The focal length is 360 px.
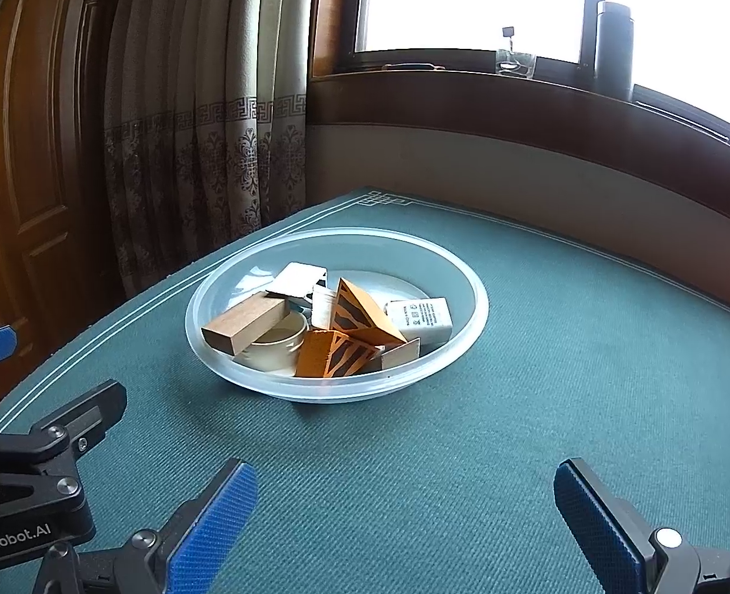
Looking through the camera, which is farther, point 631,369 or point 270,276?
point 270,276

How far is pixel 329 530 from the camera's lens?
14.0 cm

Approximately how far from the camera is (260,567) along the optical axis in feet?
0.400

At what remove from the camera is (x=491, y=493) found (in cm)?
15.3

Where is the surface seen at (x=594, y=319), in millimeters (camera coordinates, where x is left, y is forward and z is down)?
(-209, 283, 14)

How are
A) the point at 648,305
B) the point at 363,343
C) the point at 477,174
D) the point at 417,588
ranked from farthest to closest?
the point at 477,174
the point at 648,305
the point at 363,343
the point at 417,588

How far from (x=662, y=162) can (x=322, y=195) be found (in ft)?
2.166

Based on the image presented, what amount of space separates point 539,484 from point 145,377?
27.1 cm

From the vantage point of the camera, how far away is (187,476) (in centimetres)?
16.2

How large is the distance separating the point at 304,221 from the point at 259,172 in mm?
342

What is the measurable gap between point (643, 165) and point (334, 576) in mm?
593

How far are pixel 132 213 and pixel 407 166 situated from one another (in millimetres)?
725

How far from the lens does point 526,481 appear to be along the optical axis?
0.512 ft

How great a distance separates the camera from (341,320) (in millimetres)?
221

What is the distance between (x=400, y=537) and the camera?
13.6cm

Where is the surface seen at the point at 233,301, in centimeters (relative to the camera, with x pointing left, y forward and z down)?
(11.1, 29.3, 0.1)

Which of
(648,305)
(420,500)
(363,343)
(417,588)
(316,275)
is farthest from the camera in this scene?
(648,305)

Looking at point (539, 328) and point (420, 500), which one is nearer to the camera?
point (420, 500)

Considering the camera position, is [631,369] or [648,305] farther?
[648,305]

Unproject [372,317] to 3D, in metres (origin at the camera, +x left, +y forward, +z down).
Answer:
(-0.004, 0.210, 0.012)

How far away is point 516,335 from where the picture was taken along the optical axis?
264mm

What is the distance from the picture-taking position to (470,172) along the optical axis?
57.0cm

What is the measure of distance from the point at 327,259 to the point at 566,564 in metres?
0.318
